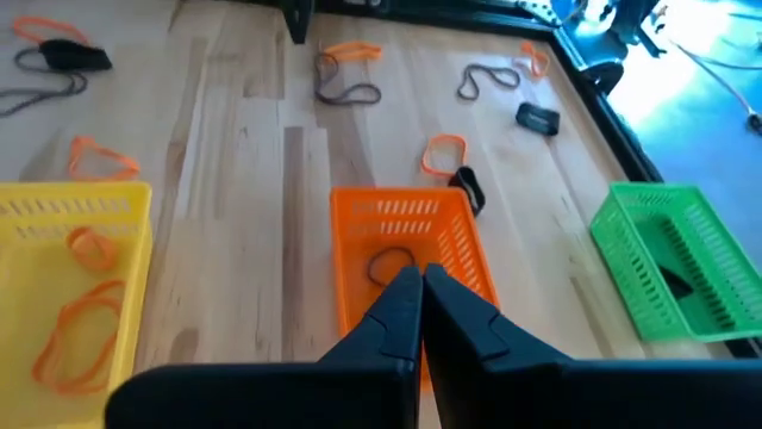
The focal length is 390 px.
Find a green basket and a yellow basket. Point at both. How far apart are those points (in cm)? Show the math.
Green basket: at (657, 228), depth ≈ 42.2 cm
Yellow basket: at (45, 209), depth ≈ 25.8 cm
Gap across the image ≈ 52.7 cm
Depth gap = 42.2 - 25.8 = 16.4 cm
Distance = √(gap across the image² + depth gap²) = √(52.7² + 16.4²) = 55.2 cm
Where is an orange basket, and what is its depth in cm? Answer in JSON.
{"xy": [417, 219], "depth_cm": 33.7}
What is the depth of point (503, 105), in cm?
49.7
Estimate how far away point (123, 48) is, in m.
0.409
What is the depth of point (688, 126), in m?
2.192
